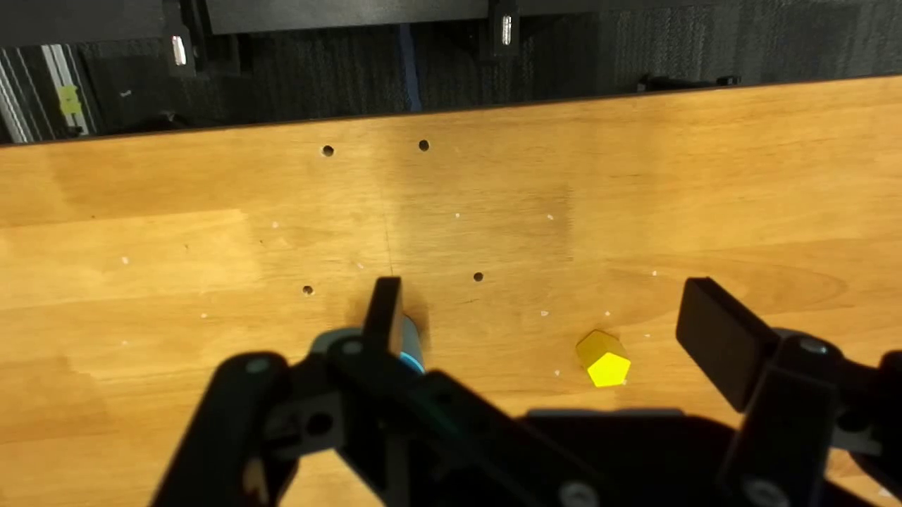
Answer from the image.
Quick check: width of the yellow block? It's about 44 mm across.
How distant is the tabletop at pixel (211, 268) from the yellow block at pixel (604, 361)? About 382 mm, straight-line.
